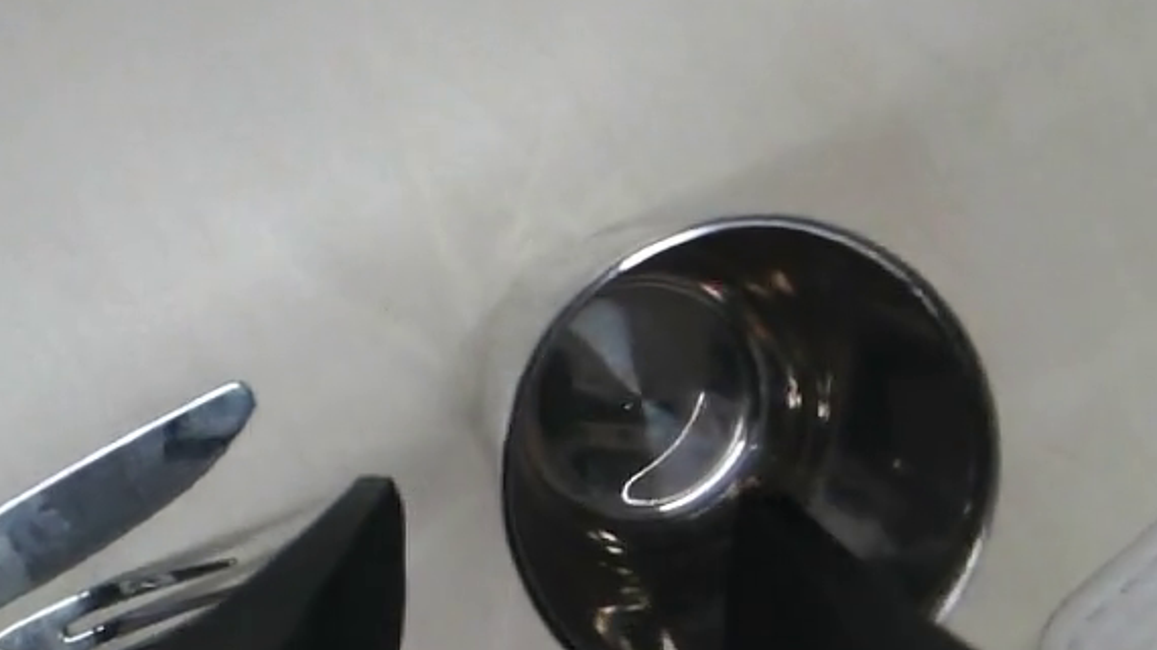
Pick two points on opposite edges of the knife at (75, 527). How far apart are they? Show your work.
Physical span ≈ 1.7 cm
Endpoints: (49, 480), (90, 554)
Span in pixels = √((90 − 49)² + (554 − 480)²) = 85 px
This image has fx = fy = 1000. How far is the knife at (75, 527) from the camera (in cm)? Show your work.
Depth = focal length × physical span / span in pixels = 1000 × 1.7 / 85 = 20.0 cm
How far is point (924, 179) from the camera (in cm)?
22.5
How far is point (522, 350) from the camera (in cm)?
21.4
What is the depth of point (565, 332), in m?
0.209
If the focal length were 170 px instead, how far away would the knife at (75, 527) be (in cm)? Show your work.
Depth = focal length × physical span / span in pixels = 170 × 1.7 / 85 = 3.4 cm
